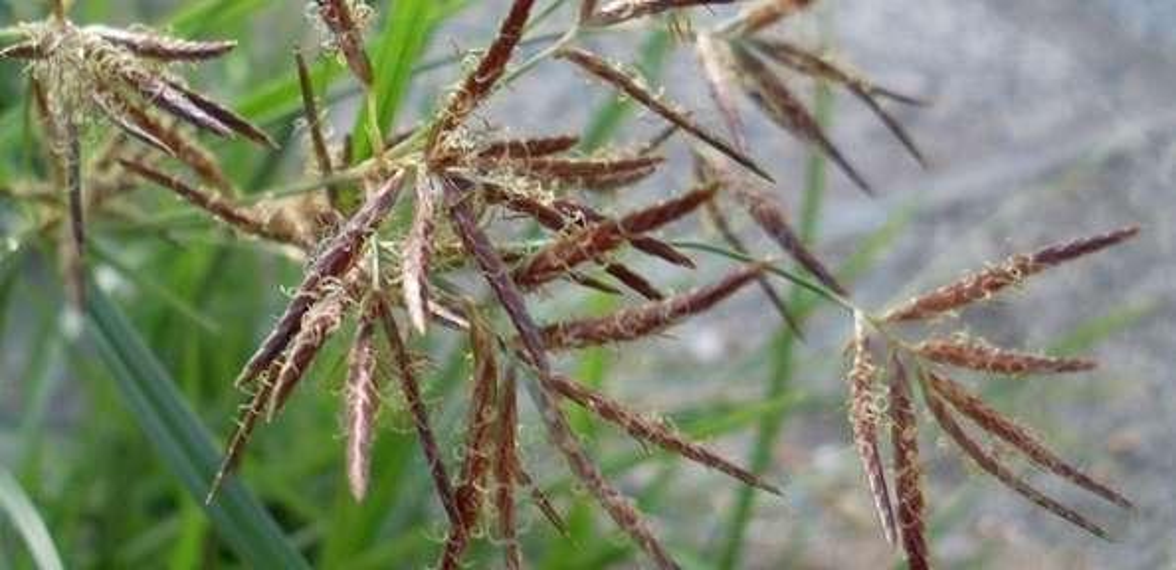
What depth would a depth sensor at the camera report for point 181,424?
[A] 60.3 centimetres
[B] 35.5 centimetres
B
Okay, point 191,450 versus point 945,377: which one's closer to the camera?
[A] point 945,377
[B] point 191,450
A
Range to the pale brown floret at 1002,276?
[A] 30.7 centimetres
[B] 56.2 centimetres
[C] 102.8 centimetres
A
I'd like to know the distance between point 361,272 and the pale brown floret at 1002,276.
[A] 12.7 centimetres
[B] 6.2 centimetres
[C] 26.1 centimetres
B
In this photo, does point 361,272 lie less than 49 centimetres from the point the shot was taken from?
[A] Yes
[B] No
A
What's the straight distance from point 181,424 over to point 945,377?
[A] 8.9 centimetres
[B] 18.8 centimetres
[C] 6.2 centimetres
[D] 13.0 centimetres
A
